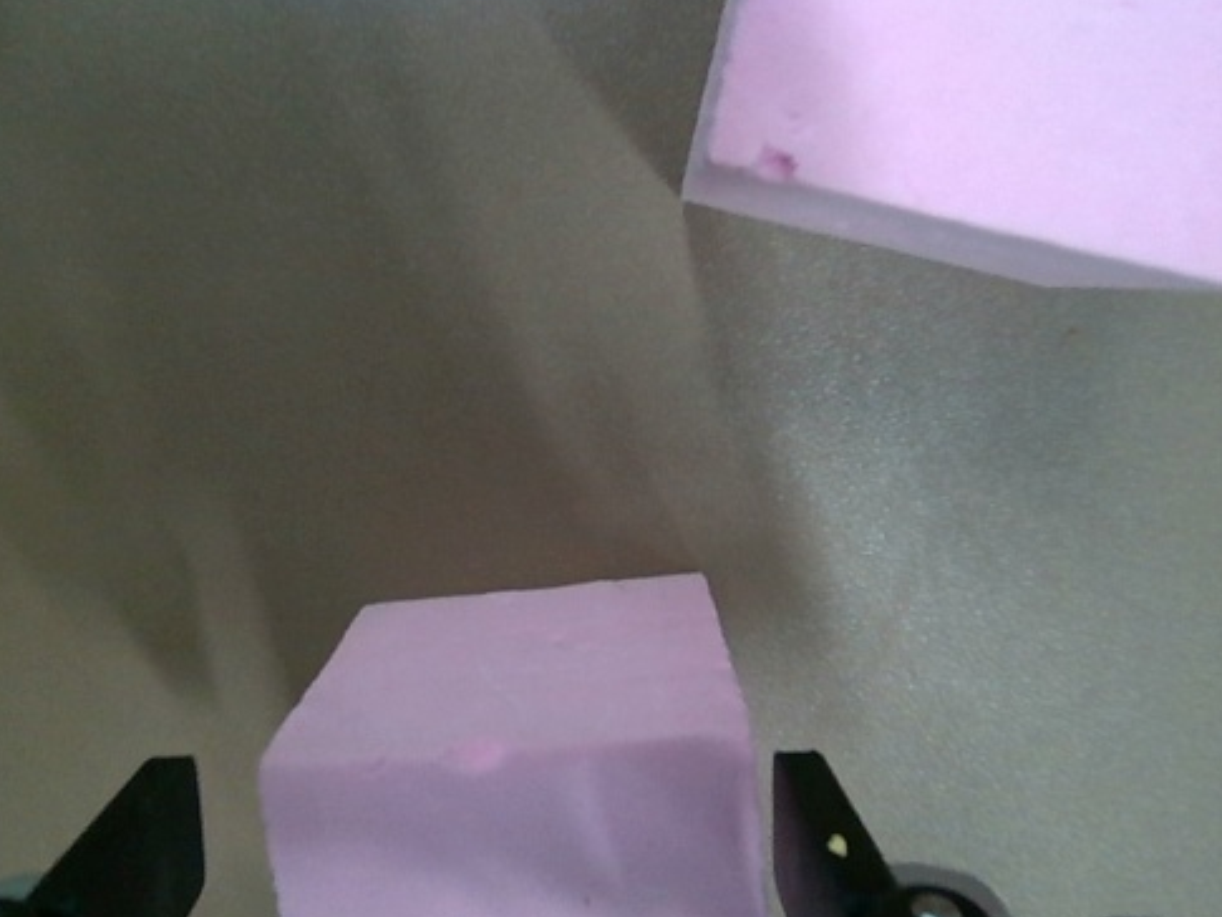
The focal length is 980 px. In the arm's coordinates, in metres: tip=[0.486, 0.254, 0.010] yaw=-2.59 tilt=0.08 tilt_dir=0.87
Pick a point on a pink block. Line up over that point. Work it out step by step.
Pink block: at (510, 784)
Spot straight below the gripper: (488, 766)
Offset right in the picture ~ 0.009 m
Offset up in the picture ~ 0.023 m
Picture right, in the arm's axes = (cos(yaw), sin(yaw)) = (cos(-2.59), sin(-2.59)) = (-0.852, -0.524)
Picture up, in the arm's axes = (-sin(yaw), cos(yaw)) = (0.524, -0.852)
Move = offset right * picture right + offset up * picture up = 0.009 * (-0.852, -0.524) + 0.023 * (0.524, -0.852) = (0.004, -0.024) m
Goal = tip + move = (0.486, 0.254) + (0.004, -0.024) = (0.490, 0.230) m
Length of the move = sqrt(0.004**2 + (-0.024)**2) = 0.024 m
Lined up already (within 0.02 m)? 0.024 >= 0.02, so no
